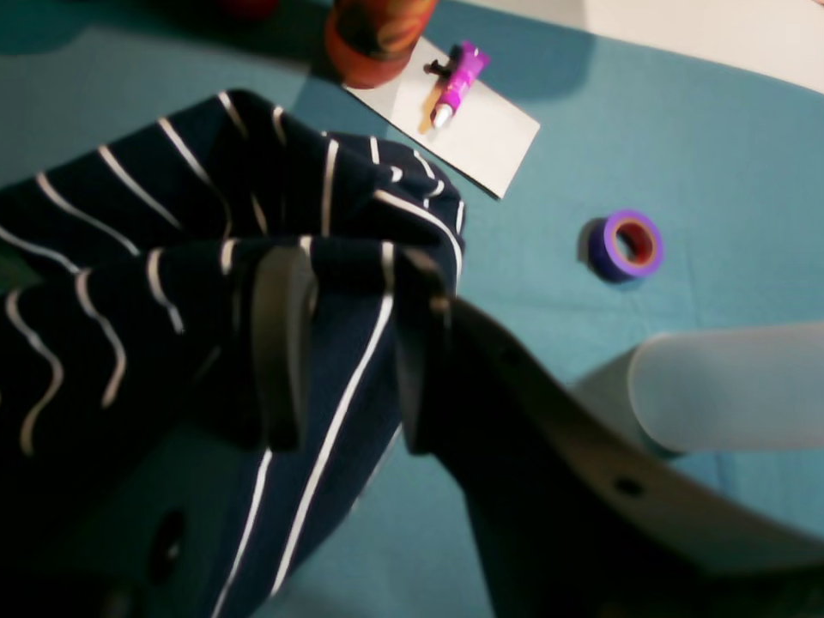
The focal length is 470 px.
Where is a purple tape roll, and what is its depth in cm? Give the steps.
Location: (626, 245)
Edges: (587, 255), (661, 238)
Size in the image = sqrt((661 - 587)^2 + (255 - 238)^2) = 76 px
Real size ≈ 5.8 cm
Depth = focal length * real size / size in the image = 470 * 5.8 / 76 = 35.9 cm
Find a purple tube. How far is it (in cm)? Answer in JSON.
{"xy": [457, 81], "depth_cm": 34.0}
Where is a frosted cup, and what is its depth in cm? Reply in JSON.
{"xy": [749, 385], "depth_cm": 26.3}
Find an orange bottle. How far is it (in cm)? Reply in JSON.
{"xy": [372, 34], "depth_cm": 28.5}
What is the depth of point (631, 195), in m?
0.372
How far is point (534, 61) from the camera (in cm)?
37.8
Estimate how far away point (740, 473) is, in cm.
33.8
